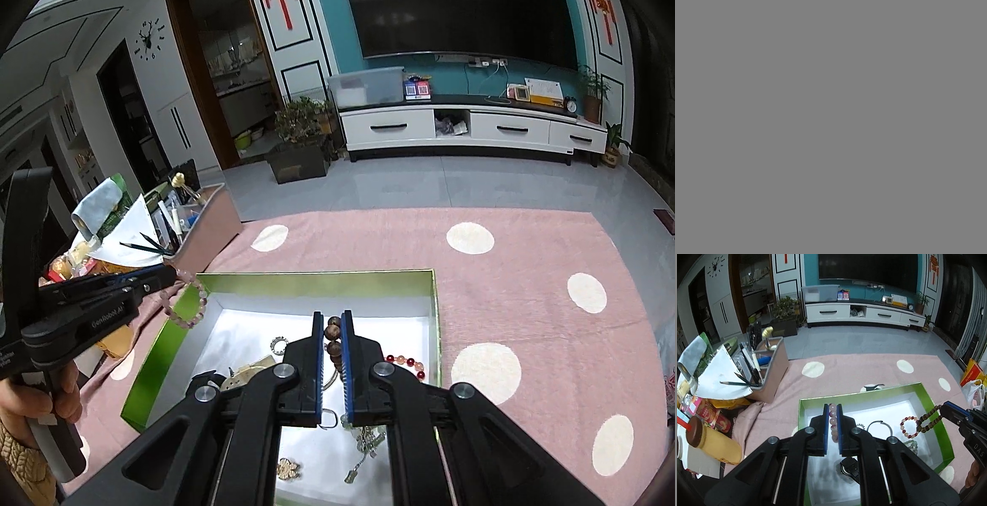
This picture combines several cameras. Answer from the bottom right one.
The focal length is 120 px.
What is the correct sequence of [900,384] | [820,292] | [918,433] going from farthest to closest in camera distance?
[820,292] > [900,384] > [918,433]

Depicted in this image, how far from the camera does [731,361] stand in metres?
0.241

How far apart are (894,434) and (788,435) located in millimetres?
236

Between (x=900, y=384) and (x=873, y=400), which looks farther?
(x=900, y=384)

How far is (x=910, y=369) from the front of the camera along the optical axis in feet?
1.197

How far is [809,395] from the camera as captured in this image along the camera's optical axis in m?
0.304

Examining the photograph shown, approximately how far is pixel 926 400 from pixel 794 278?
2.020 meters

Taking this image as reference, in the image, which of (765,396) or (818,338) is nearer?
(765,396)

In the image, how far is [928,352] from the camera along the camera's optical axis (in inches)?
51.27

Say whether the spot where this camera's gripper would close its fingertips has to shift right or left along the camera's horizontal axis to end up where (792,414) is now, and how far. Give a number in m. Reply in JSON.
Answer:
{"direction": "left", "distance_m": 0.093}

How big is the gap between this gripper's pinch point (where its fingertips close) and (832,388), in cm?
18.7

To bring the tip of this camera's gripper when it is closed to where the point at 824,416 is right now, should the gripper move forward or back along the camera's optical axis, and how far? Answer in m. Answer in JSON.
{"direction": "back", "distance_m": 0.032}

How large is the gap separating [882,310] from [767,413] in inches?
72.24

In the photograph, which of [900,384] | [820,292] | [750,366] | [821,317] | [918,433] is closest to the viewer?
[918,433]

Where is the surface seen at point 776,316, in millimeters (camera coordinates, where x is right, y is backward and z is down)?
(-837, -1480, -899)

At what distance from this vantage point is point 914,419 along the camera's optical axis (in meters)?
0.235

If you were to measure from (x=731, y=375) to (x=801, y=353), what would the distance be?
1017 mm

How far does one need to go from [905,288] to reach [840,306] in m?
1.282

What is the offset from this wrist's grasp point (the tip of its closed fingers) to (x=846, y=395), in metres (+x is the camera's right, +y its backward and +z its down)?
(0.026, -0.083, 0.000)

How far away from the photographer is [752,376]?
0.841ft

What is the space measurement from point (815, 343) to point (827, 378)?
1088 millimetres

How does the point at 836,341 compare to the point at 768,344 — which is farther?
the point at 836,341

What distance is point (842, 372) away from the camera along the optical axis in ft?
1.182

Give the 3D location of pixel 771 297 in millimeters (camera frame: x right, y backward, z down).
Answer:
(-1791, -2611, -2337)

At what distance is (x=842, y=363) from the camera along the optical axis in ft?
1.256

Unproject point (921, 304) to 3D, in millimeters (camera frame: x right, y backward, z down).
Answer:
(1662, -1415, -1351)

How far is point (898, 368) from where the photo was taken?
371 millimetres
